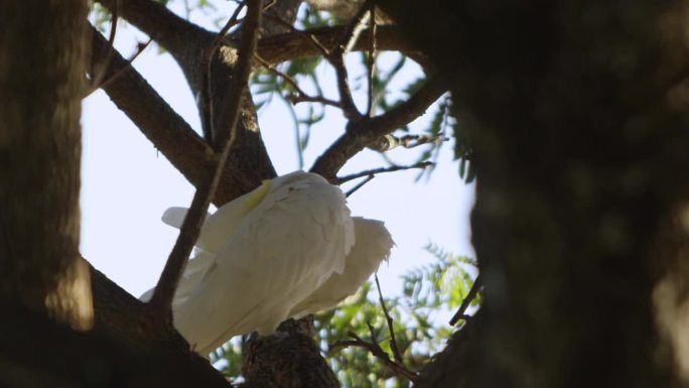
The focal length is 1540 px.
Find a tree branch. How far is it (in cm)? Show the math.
Pixel: (167, 127)
Opposite edges: (93, 52), (238, 196)
Size in pixels = √((238 - 93)² + (196 - 52)²) = 204 px
True size ≈ 28.1 cm
Distance from the camera = focal length × true size / size in pixels = 1540 × 28.1 / 204 = 212.1 cm
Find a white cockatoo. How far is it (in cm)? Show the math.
Pixel: (272, 260)
Opposite edges: (141, 298), (381, 222)
Size in pixels = √((381 - 141)² + (298 - 222)²) = 252 px
True size ≈ 34.1 cm
Distance from the camera = focal length × true size / size in pixels = 1540 × 34.1 / 252 = 208.4 cm
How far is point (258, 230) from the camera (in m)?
2.093
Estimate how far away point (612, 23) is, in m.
1.121
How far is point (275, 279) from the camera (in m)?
2.075
